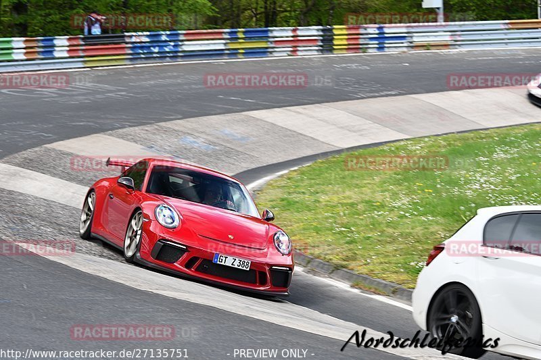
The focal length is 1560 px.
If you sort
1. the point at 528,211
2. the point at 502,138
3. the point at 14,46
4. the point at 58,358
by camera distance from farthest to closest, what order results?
the point at 14,46 > the point at 502,138 > the point at 528,211 > the point at 58,358

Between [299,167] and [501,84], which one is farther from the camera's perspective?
[501,84]

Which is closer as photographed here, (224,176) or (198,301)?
(198,301)

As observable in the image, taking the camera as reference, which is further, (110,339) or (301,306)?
(301,306)

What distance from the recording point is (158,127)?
37.2 m

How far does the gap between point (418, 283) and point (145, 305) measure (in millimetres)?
2811

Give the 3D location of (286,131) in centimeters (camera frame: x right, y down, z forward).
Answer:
(41, -126, 4022)

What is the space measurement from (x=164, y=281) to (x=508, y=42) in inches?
2078

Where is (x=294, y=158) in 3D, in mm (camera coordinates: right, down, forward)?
(567, -511, 36750)

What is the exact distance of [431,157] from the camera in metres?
34.6

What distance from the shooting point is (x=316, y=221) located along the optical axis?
2502 cm

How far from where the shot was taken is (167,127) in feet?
123

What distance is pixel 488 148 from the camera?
36.1m

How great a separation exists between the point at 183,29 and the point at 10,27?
8201 millimetres

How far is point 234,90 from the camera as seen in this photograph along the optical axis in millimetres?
47906

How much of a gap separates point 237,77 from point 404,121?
835 centimetres

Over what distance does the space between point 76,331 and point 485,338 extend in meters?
3.44

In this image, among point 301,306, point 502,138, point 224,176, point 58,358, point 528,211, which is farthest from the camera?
point 502,138

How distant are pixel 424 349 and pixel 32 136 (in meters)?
22.3

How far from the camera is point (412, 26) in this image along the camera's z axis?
2493 inches

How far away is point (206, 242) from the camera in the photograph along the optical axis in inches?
648

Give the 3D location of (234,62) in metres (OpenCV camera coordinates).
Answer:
(-1.30, -4.21, 55.72)

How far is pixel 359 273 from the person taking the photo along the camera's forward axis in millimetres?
19734
